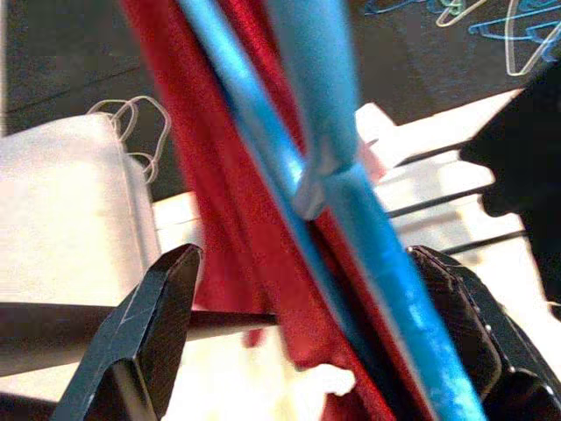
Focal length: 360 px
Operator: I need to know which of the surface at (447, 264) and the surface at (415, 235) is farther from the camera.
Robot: the surface at (415, 235)
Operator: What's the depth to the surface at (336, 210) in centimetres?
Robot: 6.0 cm
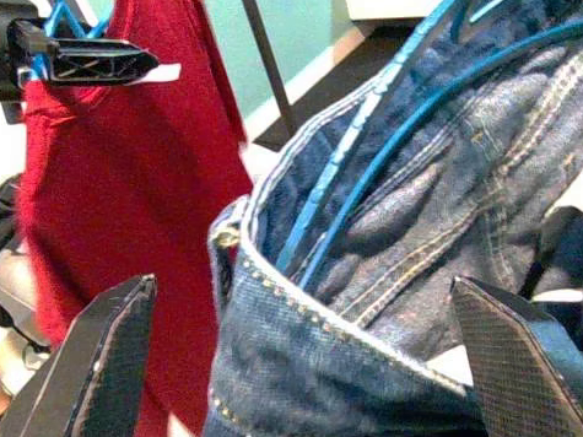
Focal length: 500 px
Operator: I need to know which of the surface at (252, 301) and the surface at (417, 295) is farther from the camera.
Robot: the surface at (417, 295)
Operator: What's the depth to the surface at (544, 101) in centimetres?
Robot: 18.5 cm
